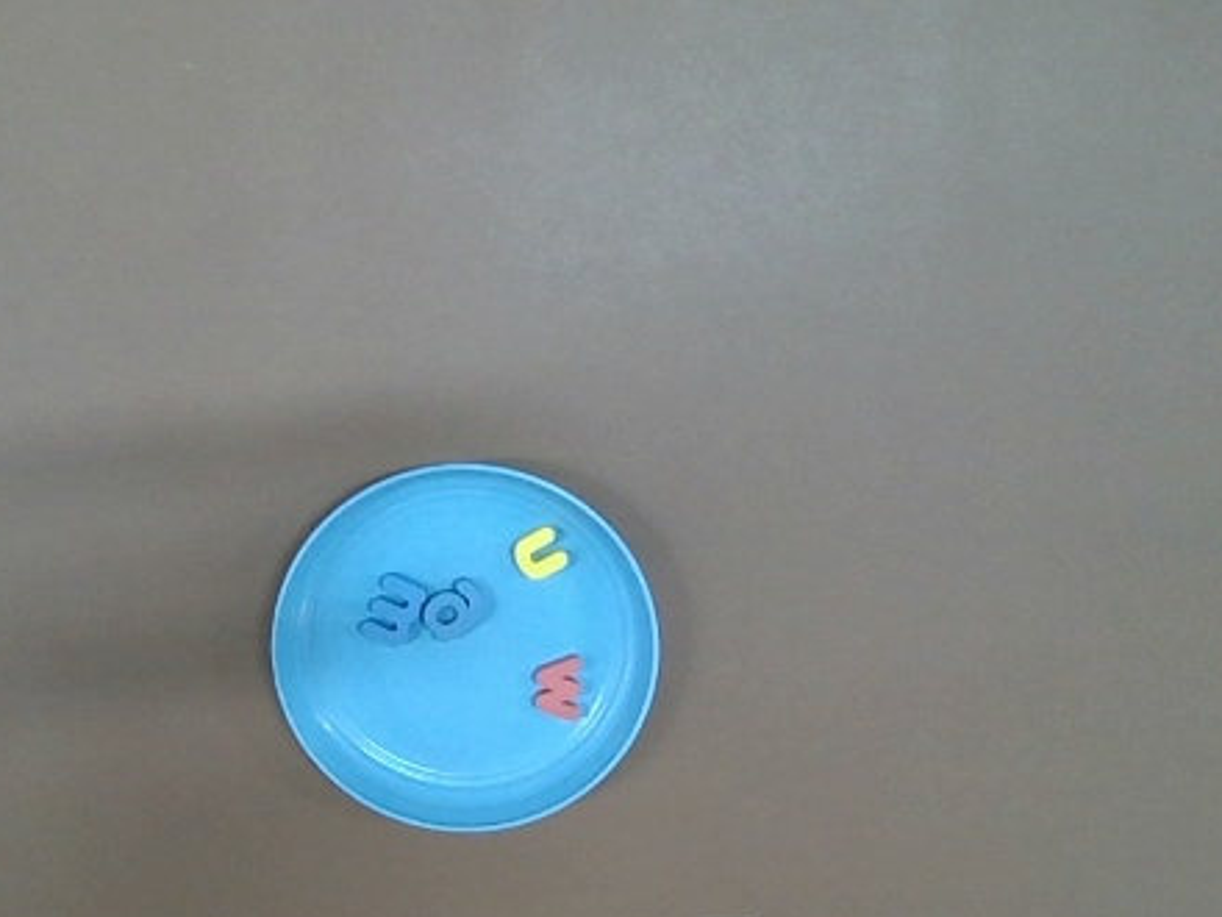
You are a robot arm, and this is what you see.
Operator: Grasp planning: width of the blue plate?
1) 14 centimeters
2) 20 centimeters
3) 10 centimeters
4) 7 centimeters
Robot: 2
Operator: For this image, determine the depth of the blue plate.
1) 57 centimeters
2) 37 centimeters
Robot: 1
